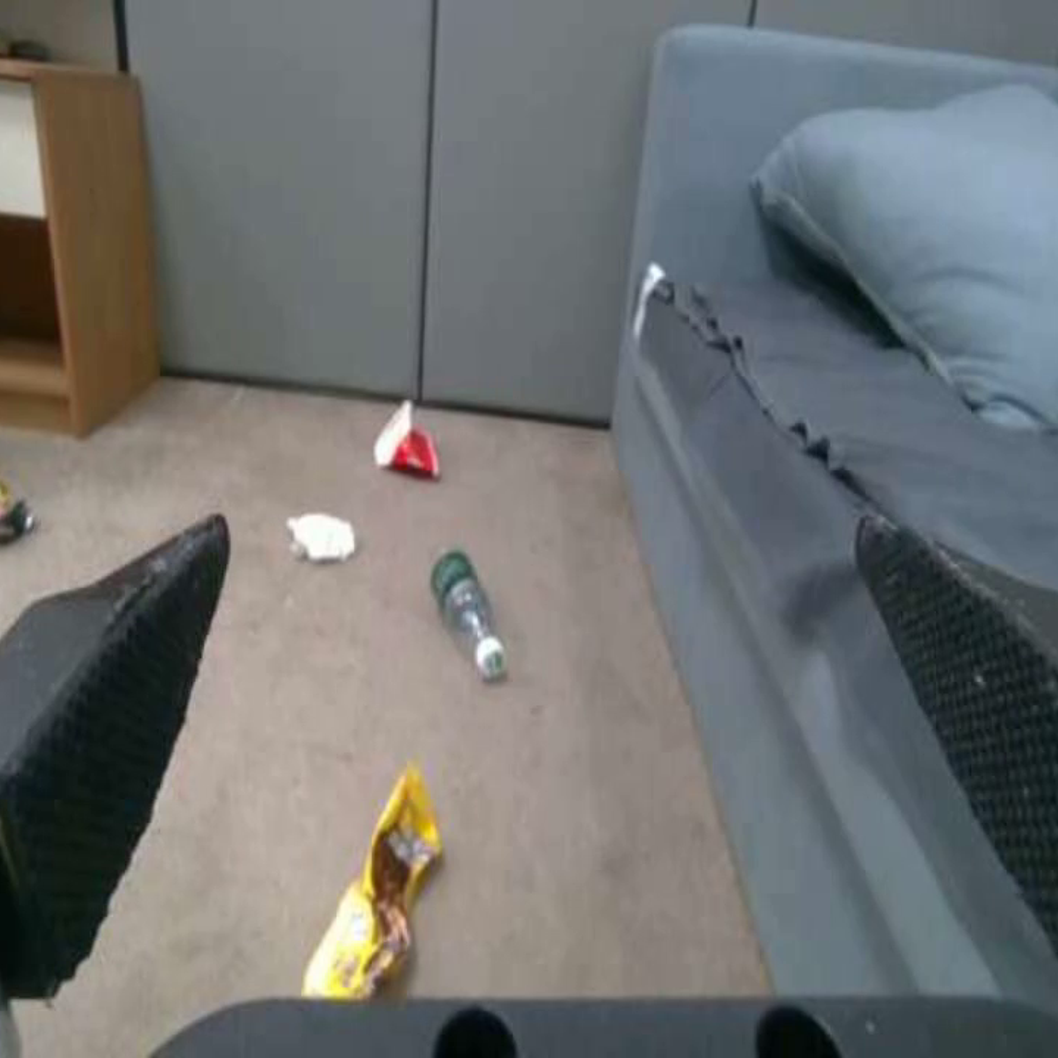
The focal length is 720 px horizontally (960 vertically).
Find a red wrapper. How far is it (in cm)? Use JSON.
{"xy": [406, 450], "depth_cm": 124.8}
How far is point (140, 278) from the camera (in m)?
1.34
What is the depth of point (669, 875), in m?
0.63
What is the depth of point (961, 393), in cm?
67.4
